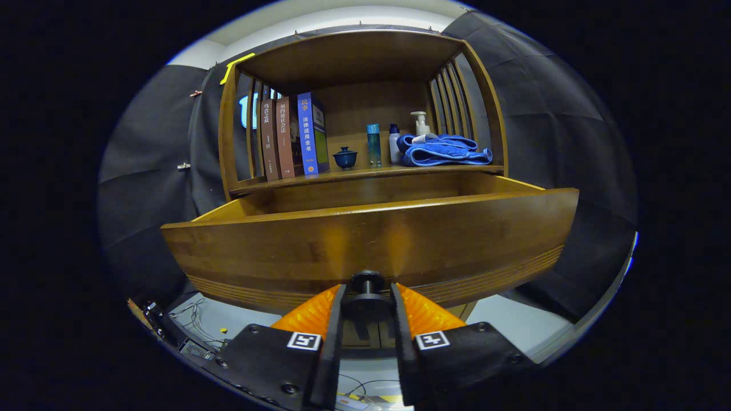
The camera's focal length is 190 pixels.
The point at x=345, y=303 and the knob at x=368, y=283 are 0.030 m apart.
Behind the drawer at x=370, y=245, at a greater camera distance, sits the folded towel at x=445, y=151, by 0.173 m.
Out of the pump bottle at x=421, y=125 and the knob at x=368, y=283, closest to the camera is the knob.
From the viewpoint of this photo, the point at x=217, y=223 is 0.124 m away.
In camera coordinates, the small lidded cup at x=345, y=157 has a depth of 0.484 m.
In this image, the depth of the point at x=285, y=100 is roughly 0.372 m.
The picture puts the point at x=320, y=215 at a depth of 0.122 m.
